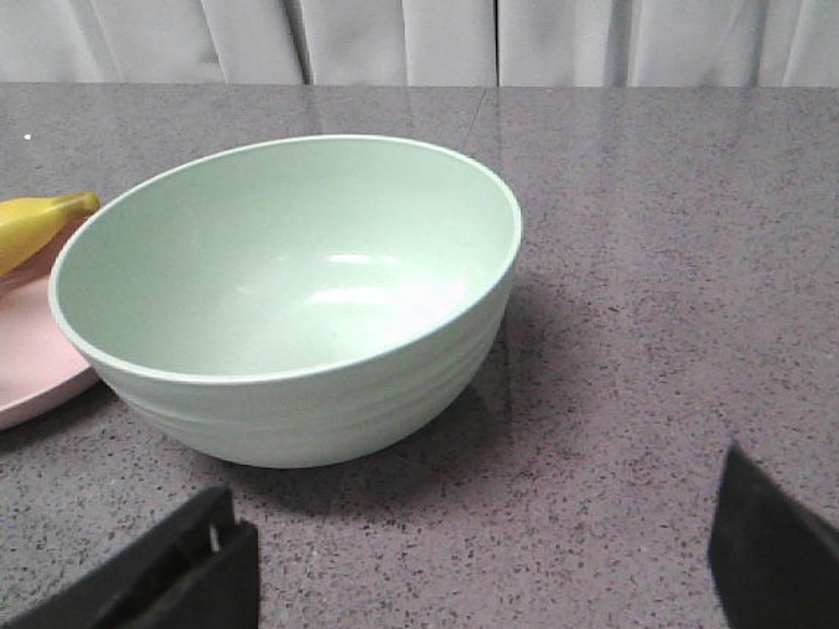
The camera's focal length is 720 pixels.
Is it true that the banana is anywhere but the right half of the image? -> yes
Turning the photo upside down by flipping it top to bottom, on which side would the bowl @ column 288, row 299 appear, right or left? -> left
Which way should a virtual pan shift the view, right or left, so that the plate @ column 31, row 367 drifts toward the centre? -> left
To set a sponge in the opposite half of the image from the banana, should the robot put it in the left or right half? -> right
